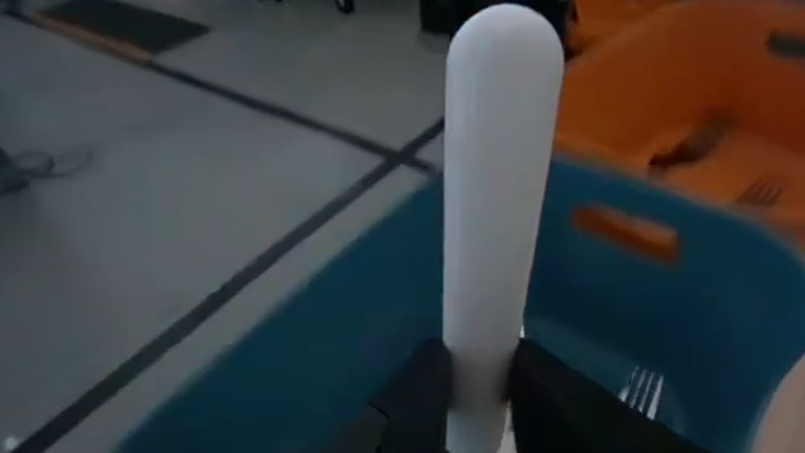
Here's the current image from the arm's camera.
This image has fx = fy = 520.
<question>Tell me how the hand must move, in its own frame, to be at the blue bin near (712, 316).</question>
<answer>Right 12.6 centimetres, down 5.1 centimetres and forward 14.1 centimetres</answer>
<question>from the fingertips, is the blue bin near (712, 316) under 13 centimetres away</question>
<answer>No</answer>
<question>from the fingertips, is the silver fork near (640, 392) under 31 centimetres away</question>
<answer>Yes</answer>
